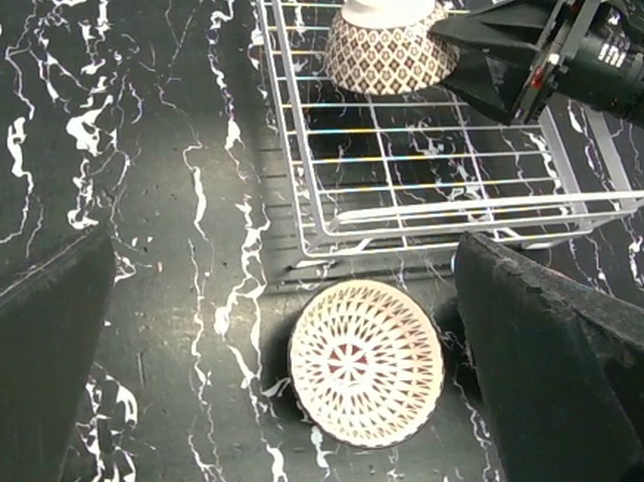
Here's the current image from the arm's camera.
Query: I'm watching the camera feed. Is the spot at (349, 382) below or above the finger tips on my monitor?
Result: Below
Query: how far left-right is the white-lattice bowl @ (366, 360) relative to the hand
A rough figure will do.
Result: Right by 6 centimeters
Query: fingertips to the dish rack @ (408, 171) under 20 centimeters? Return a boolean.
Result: False
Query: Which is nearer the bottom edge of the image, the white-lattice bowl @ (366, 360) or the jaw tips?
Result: The white-lattice bowl @ (366, 360)
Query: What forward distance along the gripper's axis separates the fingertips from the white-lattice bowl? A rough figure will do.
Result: 9 centimeters
